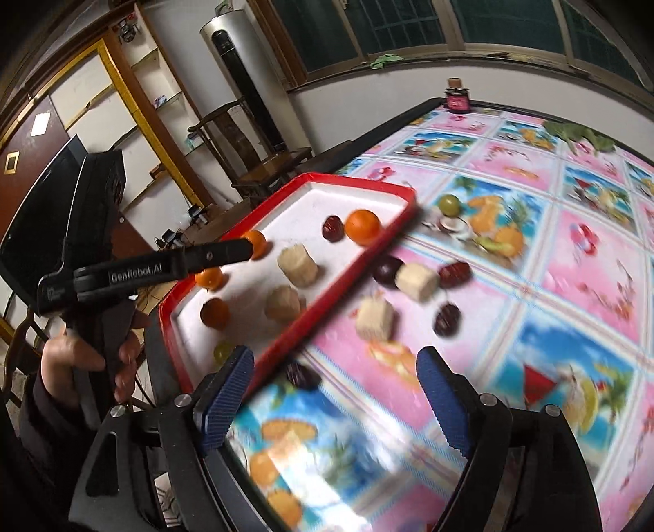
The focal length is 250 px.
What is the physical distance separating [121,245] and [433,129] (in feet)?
6.996

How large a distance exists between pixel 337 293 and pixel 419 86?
1461mm

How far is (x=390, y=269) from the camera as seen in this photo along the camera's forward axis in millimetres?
204

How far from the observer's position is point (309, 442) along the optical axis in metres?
0.152

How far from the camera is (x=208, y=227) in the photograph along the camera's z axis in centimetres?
122.5

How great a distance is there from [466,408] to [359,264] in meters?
0.158

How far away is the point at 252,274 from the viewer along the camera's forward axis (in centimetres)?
29.1

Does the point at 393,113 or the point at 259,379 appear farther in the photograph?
the point at 393,113

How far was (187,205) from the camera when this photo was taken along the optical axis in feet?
5.662

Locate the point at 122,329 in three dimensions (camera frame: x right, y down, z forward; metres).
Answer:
(-0.157, 0.035, 0.135)

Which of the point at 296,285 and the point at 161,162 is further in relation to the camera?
the point at 161,162

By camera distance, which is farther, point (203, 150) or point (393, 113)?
point (203, 150)

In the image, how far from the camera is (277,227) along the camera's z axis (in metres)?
0.344

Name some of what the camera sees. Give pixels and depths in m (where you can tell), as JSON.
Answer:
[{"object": "green fruit", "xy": [449, 204], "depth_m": 0.236}, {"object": "picture-print tablecloth", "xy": [592, 262]}, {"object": "dark plum", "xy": [387, 271], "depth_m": 0.205}]

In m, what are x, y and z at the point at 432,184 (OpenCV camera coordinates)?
(0.128, -0.125, 0.292)

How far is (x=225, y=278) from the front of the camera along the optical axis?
31.0cm

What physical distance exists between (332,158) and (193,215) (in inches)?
60.38

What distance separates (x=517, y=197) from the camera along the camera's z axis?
0.743 ft
